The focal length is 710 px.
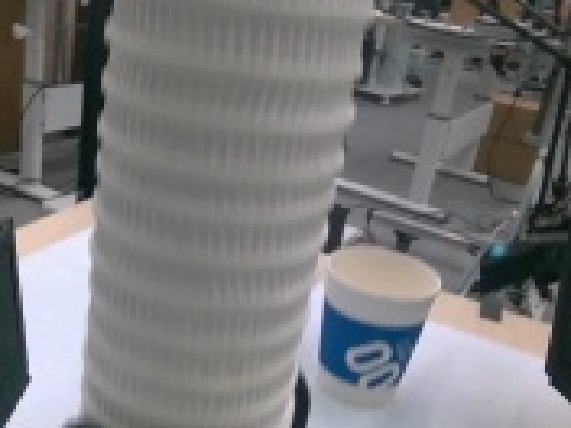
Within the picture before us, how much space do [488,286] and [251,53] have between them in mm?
312

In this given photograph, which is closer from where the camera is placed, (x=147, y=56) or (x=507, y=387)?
(x=147, y=56)

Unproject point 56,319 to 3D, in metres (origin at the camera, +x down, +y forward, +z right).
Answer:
(0.081, 0.524, -0.176)

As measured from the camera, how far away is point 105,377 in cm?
22.9

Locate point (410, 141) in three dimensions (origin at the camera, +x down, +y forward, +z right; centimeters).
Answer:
(-41.4, 414.9, 70.4)

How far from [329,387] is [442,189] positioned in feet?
9.73

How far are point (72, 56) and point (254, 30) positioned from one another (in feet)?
8.30

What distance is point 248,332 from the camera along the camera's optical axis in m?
0.22

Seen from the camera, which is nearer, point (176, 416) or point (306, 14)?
point (306, 14)

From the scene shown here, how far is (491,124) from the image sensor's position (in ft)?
11.72

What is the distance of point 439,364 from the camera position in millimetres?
567

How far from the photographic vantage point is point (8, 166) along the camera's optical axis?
102.95 inches

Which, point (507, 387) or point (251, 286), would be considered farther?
point (507, 387)

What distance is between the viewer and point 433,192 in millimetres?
3307

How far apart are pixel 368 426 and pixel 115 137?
330mm

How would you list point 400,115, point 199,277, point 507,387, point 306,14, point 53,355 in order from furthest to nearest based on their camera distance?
point 400,115 > point 507,387 > point 53,355 > point 199,277 > point 306,14

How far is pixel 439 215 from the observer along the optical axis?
2.93 metres

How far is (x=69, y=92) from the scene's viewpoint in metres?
2.35

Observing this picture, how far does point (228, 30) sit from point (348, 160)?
133.62 inches

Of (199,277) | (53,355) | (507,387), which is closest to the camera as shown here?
(199,277)

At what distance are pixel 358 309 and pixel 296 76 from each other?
0.955ft

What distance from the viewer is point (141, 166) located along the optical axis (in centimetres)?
20.1

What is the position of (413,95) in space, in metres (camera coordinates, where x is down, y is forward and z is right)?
(-0.853, 5.264, 0.914)
